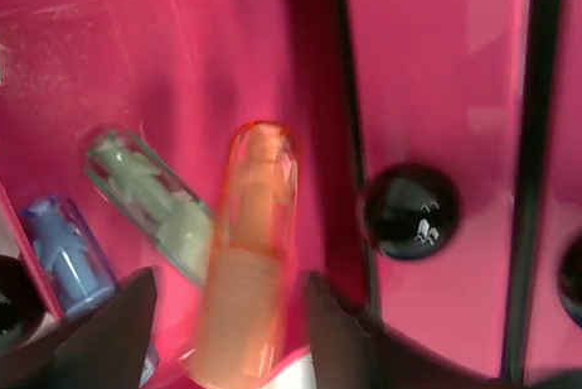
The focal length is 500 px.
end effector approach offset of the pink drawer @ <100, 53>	2.4 inches
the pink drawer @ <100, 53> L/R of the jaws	left
